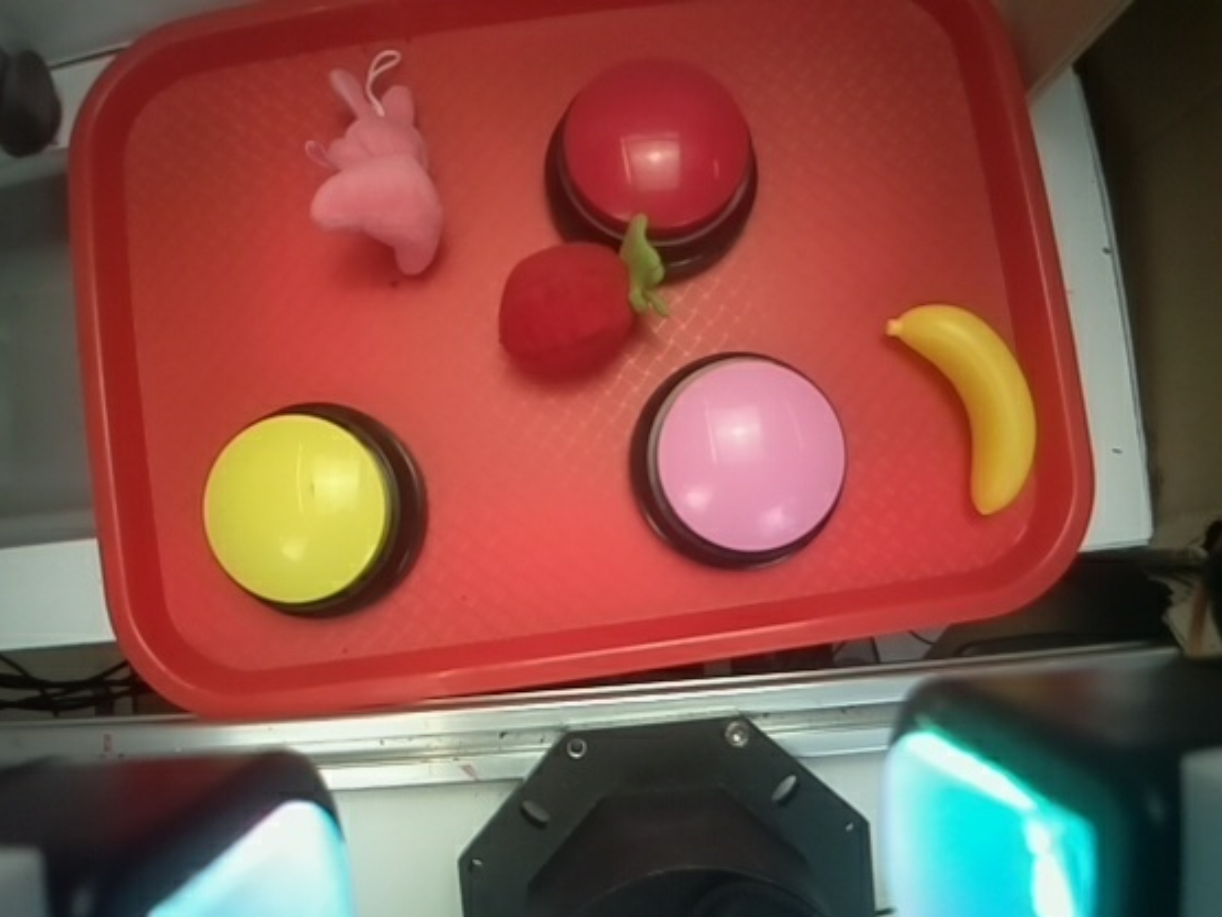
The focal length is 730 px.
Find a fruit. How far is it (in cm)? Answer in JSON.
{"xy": [563, 308], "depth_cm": 26.9}
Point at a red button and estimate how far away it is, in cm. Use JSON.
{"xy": [656, 148], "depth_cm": 26.9}
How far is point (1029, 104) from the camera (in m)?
0.310
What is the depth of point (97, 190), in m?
0.299
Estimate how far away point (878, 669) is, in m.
0.286
